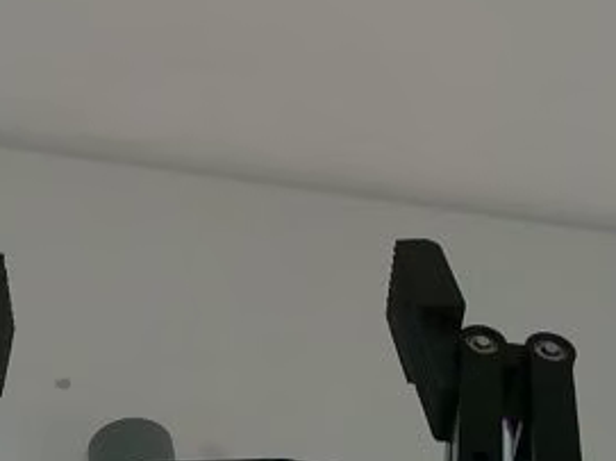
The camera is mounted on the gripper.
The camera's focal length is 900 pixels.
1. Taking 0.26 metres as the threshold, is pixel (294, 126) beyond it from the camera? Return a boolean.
true
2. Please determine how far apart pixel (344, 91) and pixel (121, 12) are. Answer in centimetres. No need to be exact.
12 centimetres or so.
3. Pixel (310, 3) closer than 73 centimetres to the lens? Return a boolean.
true
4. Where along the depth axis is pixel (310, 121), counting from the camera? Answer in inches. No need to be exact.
It's about 18 inches away.
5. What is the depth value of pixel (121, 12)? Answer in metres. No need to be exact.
Around 0.43 metres.
